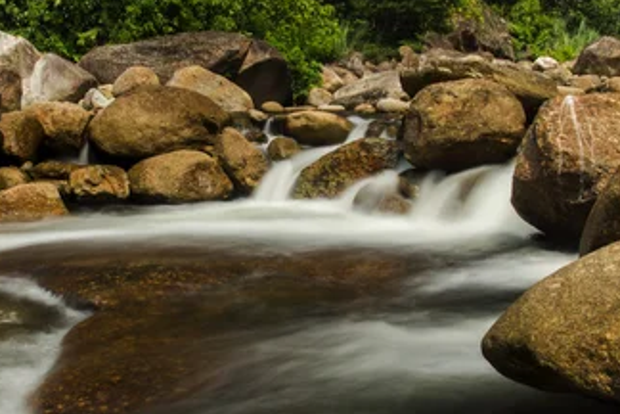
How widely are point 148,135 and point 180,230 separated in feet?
7.33

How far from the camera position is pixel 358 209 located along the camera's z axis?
9702 millimetres

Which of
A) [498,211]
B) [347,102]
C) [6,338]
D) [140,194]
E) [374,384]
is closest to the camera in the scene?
[374,384]

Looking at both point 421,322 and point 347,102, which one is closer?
point 421,322

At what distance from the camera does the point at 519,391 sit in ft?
12.9

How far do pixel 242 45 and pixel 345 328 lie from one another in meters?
11.1

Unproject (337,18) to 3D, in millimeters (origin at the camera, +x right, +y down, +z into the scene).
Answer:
(766, -5257, 23676)

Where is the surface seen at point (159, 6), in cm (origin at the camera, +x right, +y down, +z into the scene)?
(-320, -425, 1792)

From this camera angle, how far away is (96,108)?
42.3 ft

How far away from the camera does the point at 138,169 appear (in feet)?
33.2

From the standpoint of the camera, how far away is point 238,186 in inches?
421

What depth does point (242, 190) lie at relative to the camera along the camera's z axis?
10742mm

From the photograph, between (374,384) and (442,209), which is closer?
(374,384)

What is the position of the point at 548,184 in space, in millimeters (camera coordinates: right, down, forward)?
(1886, -171, 6699)

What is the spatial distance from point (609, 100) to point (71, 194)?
622 cm

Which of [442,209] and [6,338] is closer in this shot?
[6,338]

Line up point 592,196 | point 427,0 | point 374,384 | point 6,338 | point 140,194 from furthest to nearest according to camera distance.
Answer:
1. point 427,0
2. point 140,194
3. point 592,196
4. point 6,338
5. point 374,384

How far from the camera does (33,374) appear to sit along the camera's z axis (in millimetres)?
4413

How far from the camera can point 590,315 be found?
3370mm

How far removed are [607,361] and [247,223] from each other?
20.1 ft

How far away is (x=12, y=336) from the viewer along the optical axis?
5.03 m

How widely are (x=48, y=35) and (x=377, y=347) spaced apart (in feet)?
49.7

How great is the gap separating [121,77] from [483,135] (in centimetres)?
753
